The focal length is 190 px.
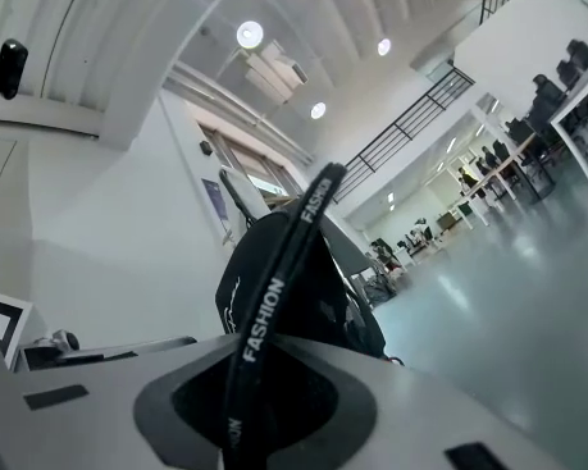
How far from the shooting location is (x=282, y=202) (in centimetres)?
86.6

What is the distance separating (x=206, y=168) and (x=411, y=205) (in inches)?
261.49

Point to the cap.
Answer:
(286,267)

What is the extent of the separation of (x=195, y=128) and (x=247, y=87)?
2526 mm

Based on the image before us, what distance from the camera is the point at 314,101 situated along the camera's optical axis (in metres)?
5.431

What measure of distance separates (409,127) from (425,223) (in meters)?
2.964

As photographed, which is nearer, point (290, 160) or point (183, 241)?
point (183, 241)

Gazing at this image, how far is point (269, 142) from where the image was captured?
192.89 inches

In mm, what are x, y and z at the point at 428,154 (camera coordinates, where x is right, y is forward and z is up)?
(4001, 5046, 2350)

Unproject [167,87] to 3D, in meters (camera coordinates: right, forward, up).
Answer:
(-1.984, 2.322, 2.486)

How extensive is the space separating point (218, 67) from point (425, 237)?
705.8cm

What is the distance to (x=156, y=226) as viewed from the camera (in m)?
0.923

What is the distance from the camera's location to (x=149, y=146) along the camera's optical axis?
1.259 metres

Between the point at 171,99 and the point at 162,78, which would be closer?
the point at 162,78

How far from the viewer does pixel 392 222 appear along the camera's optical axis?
6.572 m

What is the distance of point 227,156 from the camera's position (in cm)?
309.6

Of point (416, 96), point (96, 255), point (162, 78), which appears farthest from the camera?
point (416, 96)

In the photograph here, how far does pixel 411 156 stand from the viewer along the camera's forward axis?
4993 mm
